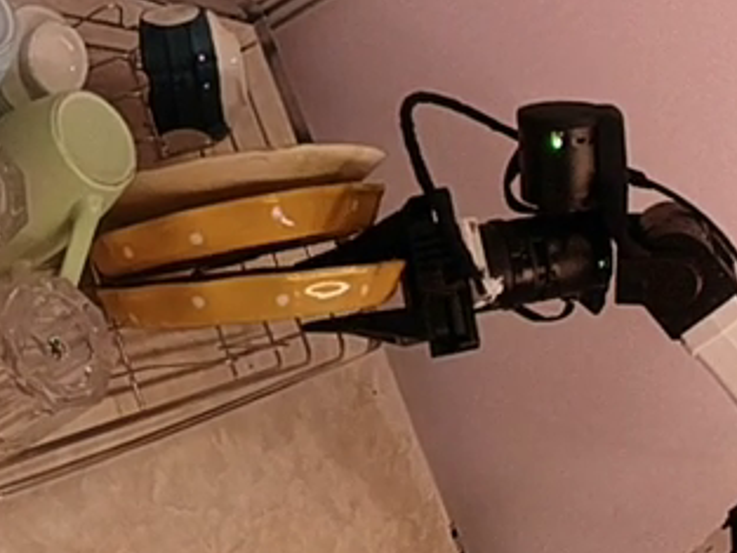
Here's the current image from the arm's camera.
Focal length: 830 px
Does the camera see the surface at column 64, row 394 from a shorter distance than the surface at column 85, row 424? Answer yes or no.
Yes.
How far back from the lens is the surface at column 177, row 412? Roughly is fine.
575 mm.
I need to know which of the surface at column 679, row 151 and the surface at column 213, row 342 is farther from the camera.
The surface at column 679, row 151.
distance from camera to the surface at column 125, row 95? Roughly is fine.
563 mm.
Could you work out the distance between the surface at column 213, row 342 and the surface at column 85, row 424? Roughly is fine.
159 mm.
